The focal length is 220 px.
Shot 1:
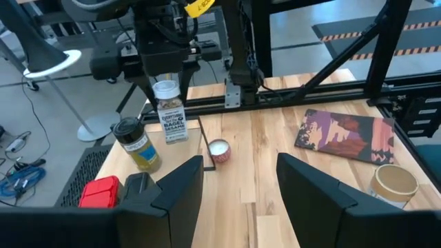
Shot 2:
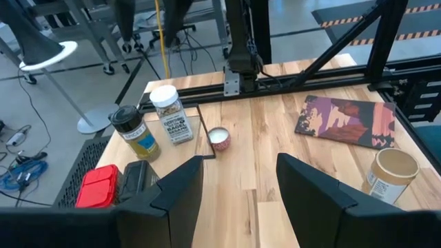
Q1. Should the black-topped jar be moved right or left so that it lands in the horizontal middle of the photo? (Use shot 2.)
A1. right

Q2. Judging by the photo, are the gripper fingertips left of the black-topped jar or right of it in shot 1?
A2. right

